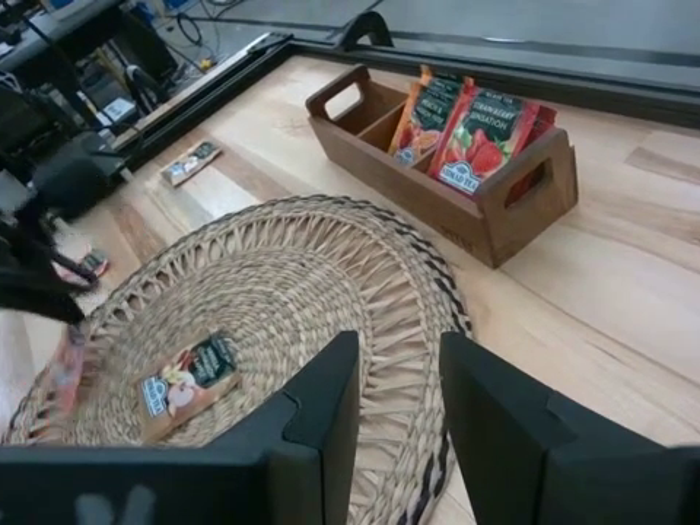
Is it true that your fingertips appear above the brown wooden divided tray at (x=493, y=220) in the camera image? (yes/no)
No.
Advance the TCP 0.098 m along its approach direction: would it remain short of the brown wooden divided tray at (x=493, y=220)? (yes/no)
Yes.
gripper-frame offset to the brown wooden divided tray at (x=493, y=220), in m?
Move 0.072 m right, 0.020 m down and 0.180 m forward.
